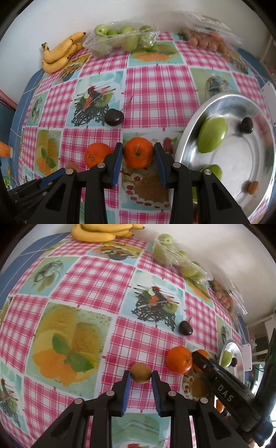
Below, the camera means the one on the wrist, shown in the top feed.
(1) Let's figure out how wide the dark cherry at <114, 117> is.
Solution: 2.9 cm
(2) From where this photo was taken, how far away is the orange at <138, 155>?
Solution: 11.3 cm
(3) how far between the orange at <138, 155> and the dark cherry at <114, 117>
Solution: 6.3 cm
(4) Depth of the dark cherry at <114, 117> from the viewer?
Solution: 14.5 cm
